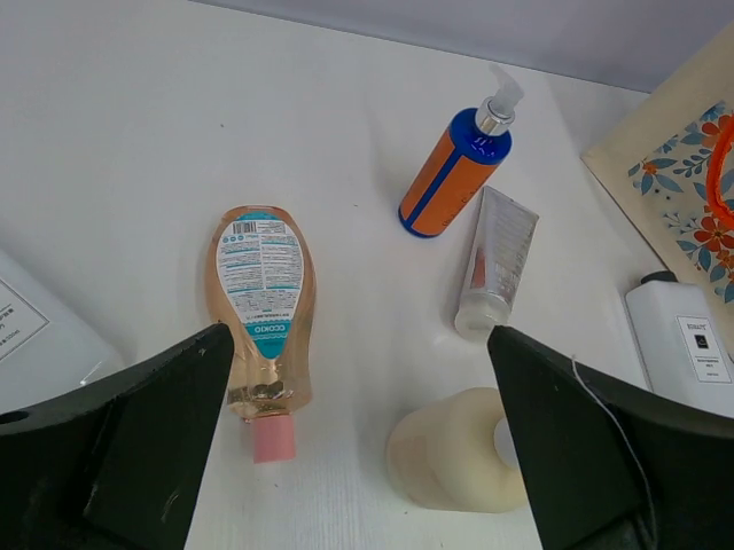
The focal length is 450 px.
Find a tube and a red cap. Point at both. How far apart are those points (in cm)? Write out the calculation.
Tube: at (506, 226), depth ≈ 49.1 cm
Red cap: at (273, 434), depth ≈ 31.6 cm
Gap in the image plane ≈ 27.6 cm
Depth gap = 49.1 − 31.6 = 17.5 cm
Distance = √(gap in the image plane² + depth gap²) = √(27.6² + 17.5²) = 32.7 cm
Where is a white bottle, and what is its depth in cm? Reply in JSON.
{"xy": [686, 360], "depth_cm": 45.4}
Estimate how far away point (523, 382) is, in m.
0.12
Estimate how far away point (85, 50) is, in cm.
44.9
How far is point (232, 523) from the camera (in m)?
0.32
